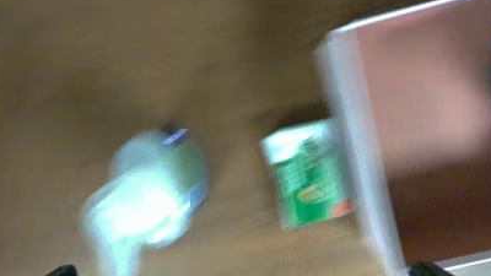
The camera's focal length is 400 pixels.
The green packet has a depth from the camera of 35.7 cm.
The span of the green packet from edge to edge is 5.8 cm.
At full length, the green packet measures close to 9.1 cm.
